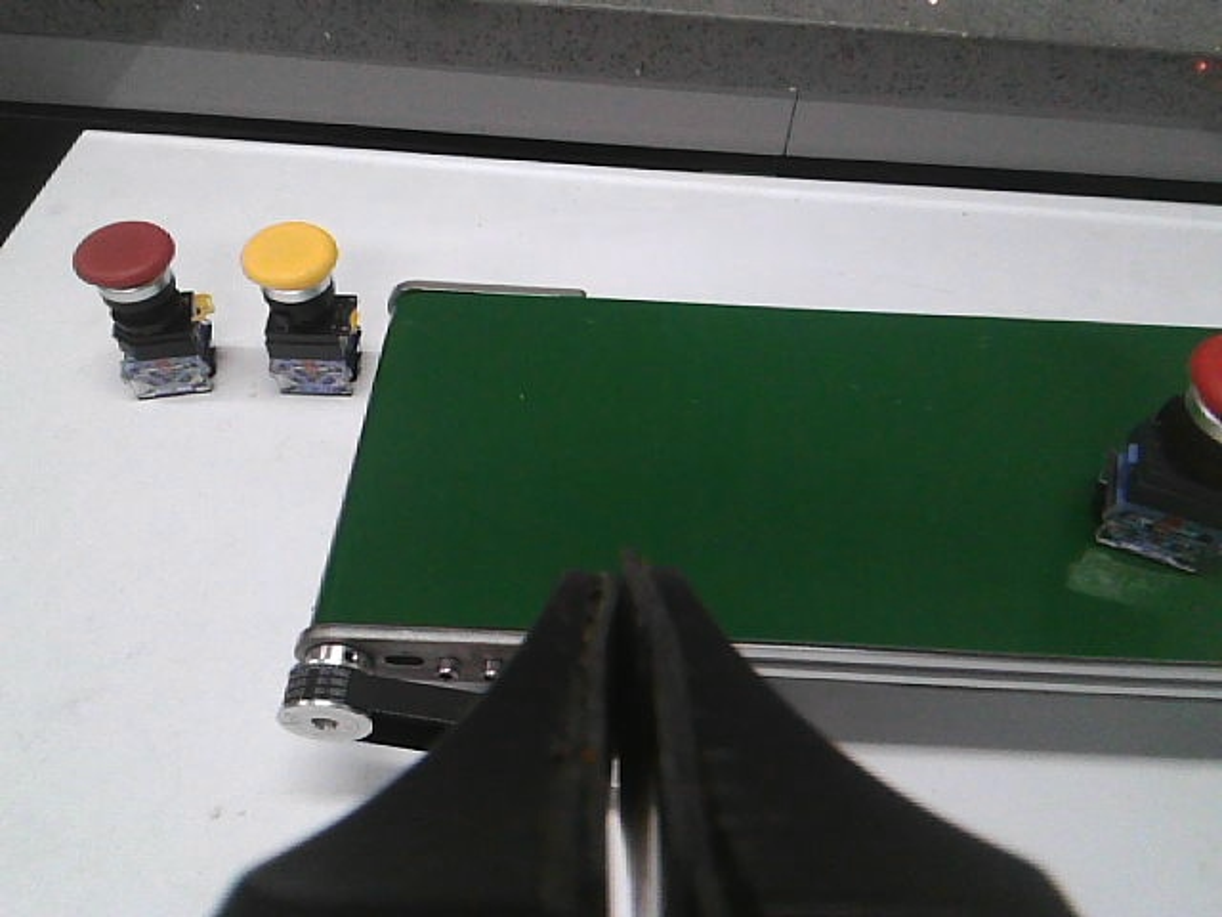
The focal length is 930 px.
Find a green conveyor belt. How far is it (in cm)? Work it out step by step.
Position in the image: (860, 478)
Edge pixels: (357, 455), (1093, 490)
Size in pixels = √((1093 − 357)² + (490 − 455)²) = 737 px
True size ≈ 26.0 cm
Distance = focal length × true size ÷ size in pixels = 930 × 26.0 ÷ 737 = 32.8 cm
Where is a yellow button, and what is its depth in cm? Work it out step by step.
Position in the image: (291, 256)
Edge pixels: (241, 255), (337, 255)
Size in pixels = 337 − 241 = 96 px
True size ≈ 3.7 cm
Distance = focal length × true size ÷ size in pixels = 930 × 3.7 ÷ 96 = 35.8 cm
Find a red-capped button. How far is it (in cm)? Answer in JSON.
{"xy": [121, 256], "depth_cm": 37.6}
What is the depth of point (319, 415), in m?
0.426
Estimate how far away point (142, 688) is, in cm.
34.0
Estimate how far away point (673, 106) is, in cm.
52.9
